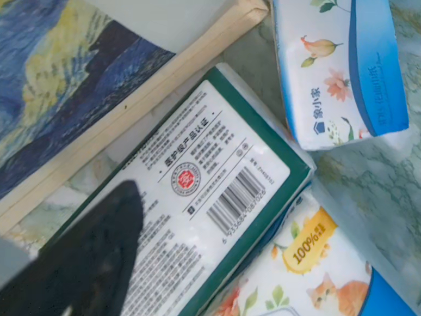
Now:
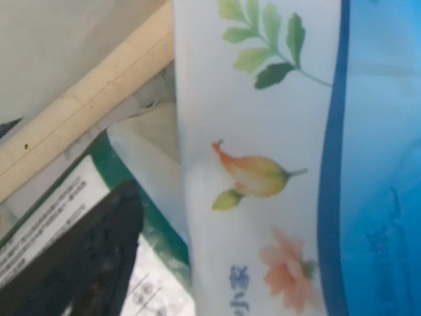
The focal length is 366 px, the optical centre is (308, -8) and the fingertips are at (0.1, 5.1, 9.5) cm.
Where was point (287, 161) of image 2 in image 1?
[334, 40]
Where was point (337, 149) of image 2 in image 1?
[354, 34]
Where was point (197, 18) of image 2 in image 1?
out of view
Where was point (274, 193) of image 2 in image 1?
[330, 54]
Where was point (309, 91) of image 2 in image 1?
[341, 13]
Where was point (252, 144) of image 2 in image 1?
[319, 35]
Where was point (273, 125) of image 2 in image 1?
[327, 27]
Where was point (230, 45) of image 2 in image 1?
out of view
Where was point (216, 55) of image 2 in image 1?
[301, 0]
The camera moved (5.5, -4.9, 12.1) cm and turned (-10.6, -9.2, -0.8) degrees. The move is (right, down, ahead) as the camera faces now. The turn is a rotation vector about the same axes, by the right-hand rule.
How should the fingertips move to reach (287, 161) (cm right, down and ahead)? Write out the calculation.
Match in image 1: (334, 40)
Lens distortion: small
With the camera's turn undone = (334, 40) rotated by (10.6, 9.2, 0.8) degrees = (394, -27)
Parallax in y = -27 - 161 = -188 px
Pixels from centre = -27 - (-8) = -19 px
Depth = (focal length · move down - pixels from centre · move ahead) / parallax = (366 · (-4.9) - (-19) · 12.1) / (-188) = (-1793.4 - (-229.9)) / (-188) = -1563.5 / (-188) = 8.3 cm
Right of the camera ≈ -0.5 cm
Down from the camera ≈ 3.6 cm
From the fingertips = (right, down, depth) - fingertips = (-0.5, 3.6, 8.3) - (0.1, 5.1, 9.5) = (-0.6, -1.5, -1.2) cm
Between the fingers? no
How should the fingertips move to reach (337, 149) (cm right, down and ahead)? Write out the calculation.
Match in image 1: (354, 34)
Lens distortion: small
With the camera's turn undone = (354, 34) rotated by (10.6, 9.2, 0.8) degrees = (415, -33)
Parallax in y = -33 - 149 = -182 px
Pixels from centre = -33 - (-8) = -25 px
Depth = (focal length · move down - pixels from centre · move ahead) / parallax = (366 · (-4.9) - (-25) · 12.1) / (-182) = (-1793.4 - (-302.5)) / (-182) = -1490.9 / (-182) = 8.2 cm
Right of the camera ≈ 0.6 cm
Down from the camera ≈ 3.3 cm
From the fingertips = (right, down, depth) - fingertips = (0.6, 3.3, 8.2) - (0.1, 5.1, 9.5) = (0.5, -1.8, -1.3) cm
Between the fingers? no
